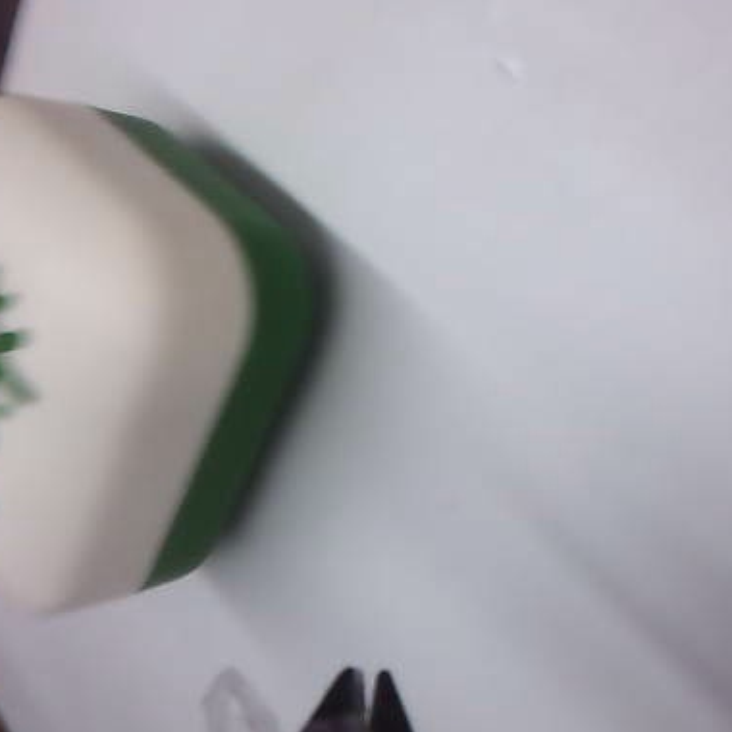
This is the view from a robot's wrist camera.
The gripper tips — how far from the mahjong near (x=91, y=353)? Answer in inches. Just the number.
4
